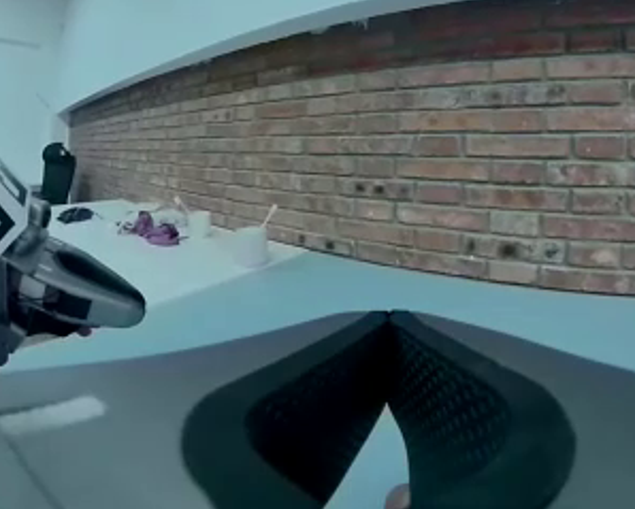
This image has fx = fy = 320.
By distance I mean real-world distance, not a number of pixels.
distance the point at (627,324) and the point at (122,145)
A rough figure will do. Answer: approx 242 centimetres
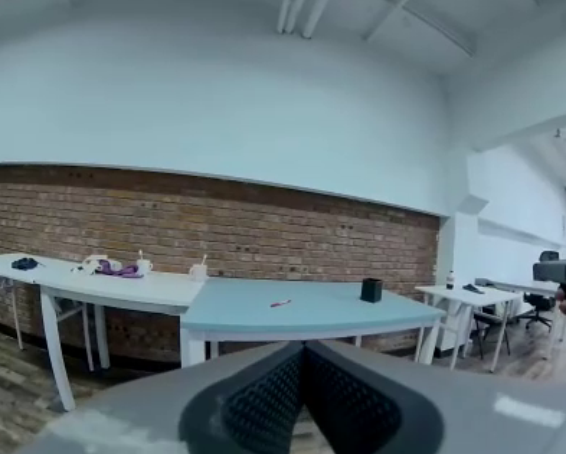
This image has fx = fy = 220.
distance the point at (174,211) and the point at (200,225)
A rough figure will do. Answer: approx 20 centimetres
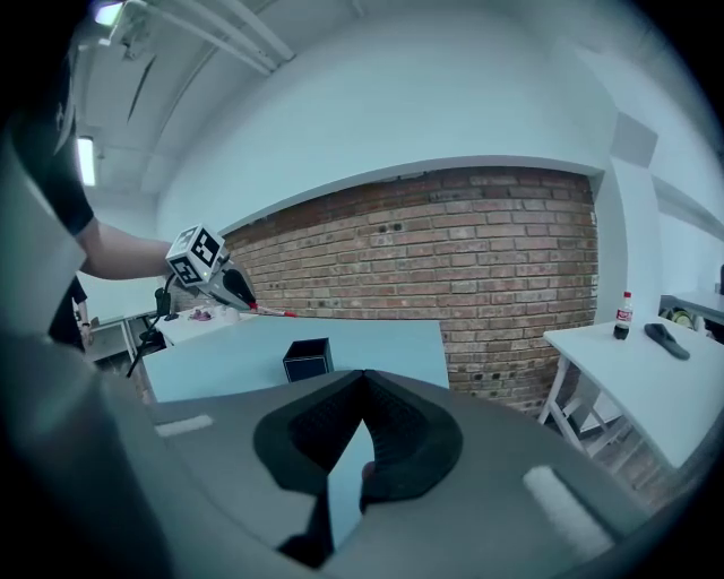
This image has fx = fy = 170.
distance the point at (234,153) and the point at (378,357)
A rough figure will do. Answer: approx 158 centimetres
